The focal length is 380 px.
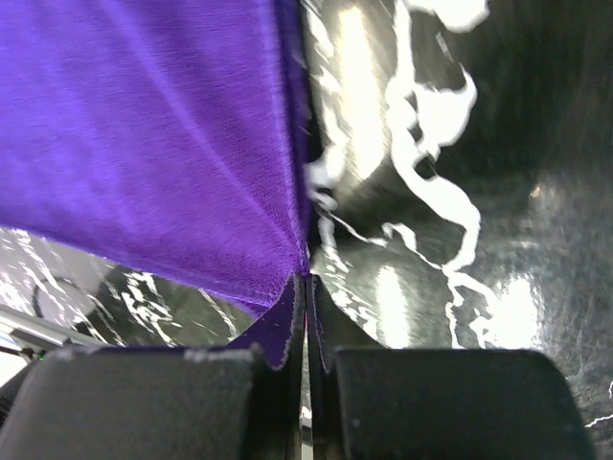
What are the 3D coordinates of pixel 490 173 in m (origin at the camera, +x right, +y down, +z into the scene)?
(0.052, -0.017, 0.107)

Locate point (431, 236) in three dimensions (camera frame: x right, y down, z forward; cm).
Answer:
(4.1, 0.1, 12.7)

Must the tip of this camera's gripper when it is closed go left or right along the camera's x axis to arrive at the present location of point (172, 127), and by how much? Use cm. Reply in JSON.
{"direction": "left", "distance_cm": 5.2}

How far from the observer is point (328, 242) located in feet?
0.496

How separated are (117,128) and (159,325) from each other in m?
0.164

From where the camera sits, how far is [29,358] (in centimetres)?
47.6

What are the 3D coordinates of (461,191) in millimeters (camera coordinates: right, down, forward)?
(46, -13, 114)

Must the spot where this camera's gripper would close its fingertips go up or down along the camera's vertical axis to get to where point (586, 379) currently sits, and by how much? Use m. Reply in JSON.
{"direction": "down", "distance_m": 0.032}

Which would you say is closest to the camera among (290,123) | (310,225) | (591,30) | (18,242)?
(591,30)

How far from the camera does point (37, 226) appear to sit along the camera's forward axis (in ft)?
0.793

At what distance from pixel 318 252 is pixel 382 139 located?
0.058 meters

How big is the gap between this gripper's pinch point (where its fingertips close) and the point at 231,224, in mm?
44

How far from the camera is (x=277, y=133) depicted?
12.7 centimetres

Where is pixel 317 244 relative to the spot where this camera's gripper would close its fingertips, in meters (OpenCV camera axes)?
(0.005, -0.015, 0.005)

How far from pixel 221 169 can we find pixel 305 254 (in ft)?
0.158

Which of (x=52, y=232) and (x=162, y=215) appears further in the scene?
(x=52, y=232)

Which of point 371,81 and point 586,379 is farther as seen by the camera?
point 586,379

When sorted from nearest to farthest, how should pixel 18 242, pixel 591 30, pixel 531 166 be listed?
pixel 591 30, pixel 531 166, pixel 18 242

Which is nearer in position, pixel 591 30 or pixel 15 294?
pixel 591 30

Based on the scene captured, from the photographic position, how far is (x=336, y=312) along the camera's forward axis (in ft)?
0.333

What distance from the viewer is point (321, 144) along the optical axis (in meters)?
0.126

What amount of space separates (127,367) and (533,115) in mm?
104

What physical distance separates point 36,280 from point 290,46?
1.168ft

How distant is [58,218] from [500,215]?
24.0 cm

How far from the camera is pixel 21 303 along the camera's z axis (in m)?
0.416

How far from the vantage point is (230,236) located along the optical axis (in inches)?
6.71

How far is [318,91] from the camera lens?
116 mm
